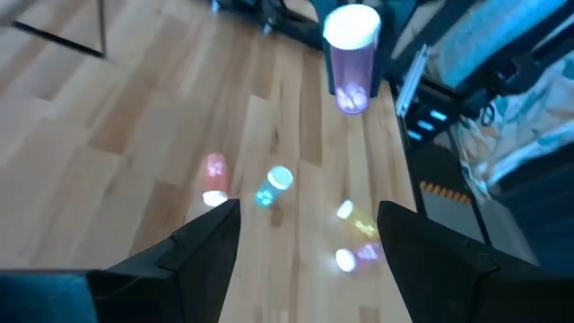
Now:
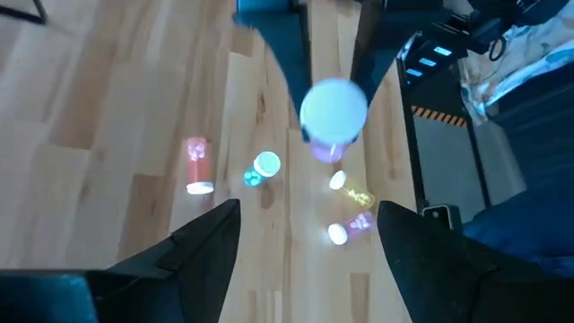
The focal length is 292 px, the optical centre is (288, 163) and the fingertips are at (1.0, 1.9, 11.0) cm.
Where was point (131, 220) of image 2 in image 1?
[146, 222]
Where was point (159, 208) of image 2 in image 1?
[173, 215]
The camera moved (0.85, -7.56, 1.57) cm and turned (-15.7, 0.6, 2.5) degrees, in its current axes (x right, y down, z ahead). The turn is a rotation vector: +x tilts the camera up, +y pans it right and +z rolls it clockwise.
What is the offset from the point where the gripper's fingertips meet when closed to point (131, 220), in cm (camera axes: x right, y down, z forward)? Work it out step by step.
Match in image 1: (146, 222)
Lens distortion: small
Corrected for the turn = (146, 222) rotated by (15.7, -0.6, -2.5) degrees = (146, 147)
Shift in y = 147 - 220 = -73 px
Pixels from centre = 147 - 163 = -16 px
Depth = (focal length * move down - pixels from centre * move ahead) / shift = (292 * (-7.56) - (-16) * 1.57) / (-73) = (-2207.52 - (-25.12)) / (-73) = -2182.4 / (-73) = 29.9 cm
Right of the camera: about -16.3 cm
Down from the camera: about 5.8 cm
Offset = (right, down, depth) - fingertips = (-16.3, 5.8, 29.9) - (1.0, 1.9, 11.0) = (-17.3, 3.9, 18.9) cm
Between the fingers? no
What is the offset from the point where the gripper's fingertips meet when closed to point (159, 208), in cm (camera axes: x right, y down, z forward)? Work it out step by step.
Match in image 1: (173, 215)
Lens distortion: small
Corrected for the turn = (173, 215) rotated by (15.7, -0.6, -2.5) degrees = (172, 139)
Shift in y = 139 - 208 = -69 px
Pixels from centre = 139 - 163 = -24 px
Depth = (focal length * move down - pixels from centre * move ahead) / shift = (292 * (-7.56) - (-24) * 1.57) / (-69) = (-2207.52 - (-37.68)) / (-69) = -2169.84 / (-69) = 31.4 cm
Right of the camera: about -14.1 cm
Down from the camera: about 4.9 cm
Offset = (right, down, depth) - fingertips = (-14.1, 4.9, 31.4) - (1.0, 1.9, 11.0) = (-15.1, 3.0, 20.4) cm
Between the fingers? no
